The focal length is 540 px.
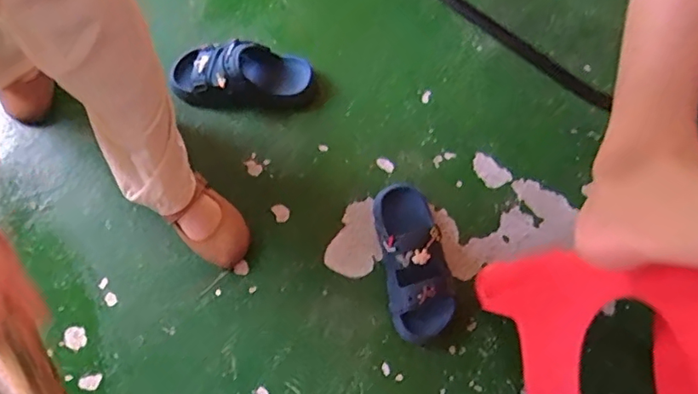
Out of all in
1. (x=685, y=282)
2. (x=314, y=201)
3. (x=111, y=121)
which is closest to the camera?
(x=685, y=282)

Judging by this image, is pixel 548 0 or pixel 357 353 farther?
pixel 548 0

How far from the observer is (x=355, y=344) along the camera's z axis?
845 mm

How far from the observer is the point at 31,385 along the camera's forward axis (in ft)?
1.37

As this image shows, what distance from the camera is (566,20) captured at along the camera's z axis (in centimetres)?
93.2

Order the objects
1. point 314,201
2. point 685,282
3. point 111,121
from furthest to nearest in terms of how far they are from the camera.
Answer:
point 314,201 → point 111,121 → point 685,282

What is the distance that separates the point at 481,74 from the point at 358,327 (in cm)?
49.7

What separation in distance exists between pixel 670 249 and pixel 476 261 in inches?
20.80

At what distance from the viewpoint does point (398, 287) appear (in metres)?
0.82

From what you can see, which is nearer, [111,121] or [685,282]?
[685,282]

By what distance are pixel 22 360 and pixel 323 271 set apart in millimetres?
510

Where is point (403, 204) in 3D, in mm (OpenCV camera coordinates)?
(89, 12, 874)

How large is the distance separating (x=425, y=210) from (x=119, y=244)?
513 mm

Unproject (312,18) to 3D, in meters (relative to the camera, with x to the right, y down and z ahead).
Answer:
(-0.083, -0.408, 1.229)

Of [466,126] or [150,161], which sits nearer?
[150,161]

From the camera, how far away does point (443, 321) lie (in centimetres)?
79.6

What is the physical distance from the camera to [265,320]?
85.2 cm

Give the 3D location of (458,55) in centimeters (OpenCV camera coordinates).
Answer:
(20.7, -26.7, 101.7)

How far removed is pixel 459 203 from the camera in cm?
91.1

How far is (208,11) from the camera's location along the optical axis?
3.385 feet

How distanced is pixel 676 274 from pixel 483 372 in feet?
1.63

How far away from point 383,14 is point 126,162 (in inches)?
25.29

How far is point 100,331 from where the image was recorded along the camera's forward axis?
2.783 feet
